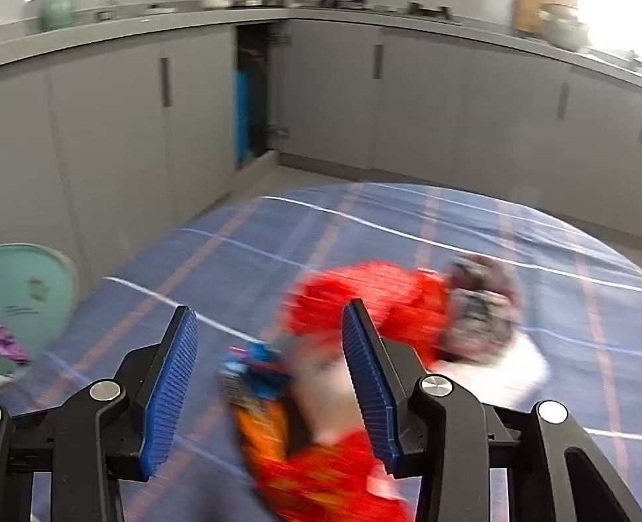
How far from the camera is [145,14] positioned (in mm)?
1053

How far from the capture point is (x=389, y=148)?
5.792 feet

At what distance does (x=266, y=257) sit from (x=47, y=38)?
0.706 meters

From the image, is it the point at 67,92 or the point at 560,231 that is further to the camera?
the point at 67,92

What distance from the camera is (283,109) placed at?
5.976ft

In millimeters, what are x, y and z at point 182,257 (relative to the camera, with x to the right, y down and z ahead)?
(-118, -2, 335)

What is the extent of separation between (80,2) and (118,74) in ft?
2.302

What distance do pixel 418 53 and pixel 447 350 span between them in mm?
1567

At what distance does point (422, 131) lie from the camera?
5.488 ft

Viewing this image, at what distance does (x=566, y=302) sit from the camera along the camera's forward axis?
33.0 cm

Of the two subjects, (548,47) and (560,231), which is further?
(548,47)

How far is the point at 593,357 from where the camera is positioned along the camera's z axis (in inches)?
10.87

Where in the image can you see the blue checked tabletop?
(600, 372)

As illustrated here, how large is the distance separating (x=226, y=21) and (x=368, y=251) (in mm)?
1170

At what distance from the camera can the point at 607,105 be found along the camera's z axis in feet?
4.235

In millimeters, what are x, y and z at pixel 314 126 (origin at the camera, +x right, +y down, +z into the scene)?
(-21, -623, 1823)

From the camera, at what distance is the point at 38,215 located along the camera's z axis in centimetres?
76.0

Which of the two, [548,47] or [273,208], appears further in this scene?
[548,47]
